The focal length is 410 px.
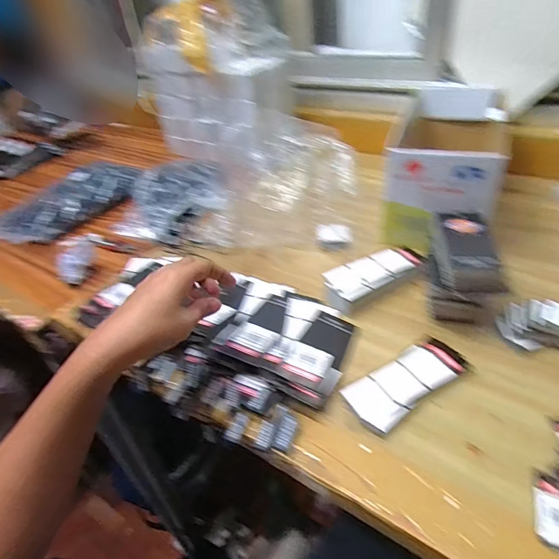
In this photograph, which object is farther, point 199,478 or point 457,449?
point 199,478

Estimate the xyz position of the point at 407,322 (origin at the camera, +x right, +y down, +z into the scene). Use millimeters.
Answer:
(136, 46, 432)

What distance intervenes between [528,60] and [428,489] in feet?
2.17

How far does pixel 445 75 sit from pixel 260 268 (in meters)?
0.52

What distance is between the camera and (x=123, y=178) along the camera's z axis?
2.482 ft

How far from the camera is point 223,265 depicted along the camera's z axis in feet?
1.76

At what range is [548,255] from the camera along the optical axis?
50.3cm

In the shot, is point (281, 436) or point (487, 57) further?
point (487, 57)

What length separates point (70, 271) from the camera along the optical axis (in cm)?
56.4

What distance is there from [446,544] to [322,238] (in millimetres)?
377

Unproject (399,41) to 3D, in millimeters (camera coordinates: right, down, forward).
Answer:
(222, -441, 756)

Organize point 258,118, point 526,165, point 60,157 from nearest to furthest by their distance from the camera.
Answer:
1. point 526,165
2. point 258,118
3. point 60,157

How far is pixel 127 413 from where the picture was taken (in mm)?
698

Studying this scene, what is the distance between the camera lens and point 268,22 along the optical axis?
2.338 feet

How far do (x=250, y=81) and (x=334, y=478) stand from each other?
649 millimetres

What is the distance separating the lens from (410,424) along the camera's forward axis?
1.114 ft

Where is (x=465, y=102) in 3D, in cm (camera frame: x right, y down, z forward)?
(28.5, -27.1, 62.4)

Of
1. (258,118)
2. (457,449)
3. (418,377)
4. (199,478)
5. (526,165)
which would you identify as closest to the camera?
(457,449)

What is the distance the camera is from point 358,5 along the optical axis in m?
0.76

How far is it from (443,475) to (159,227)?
0.51 meters

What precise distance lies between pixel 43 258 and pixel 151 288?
459mm

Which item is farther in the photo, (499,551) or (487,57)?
(487,57)

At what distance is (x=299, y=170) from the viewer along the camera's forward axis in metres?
0.67
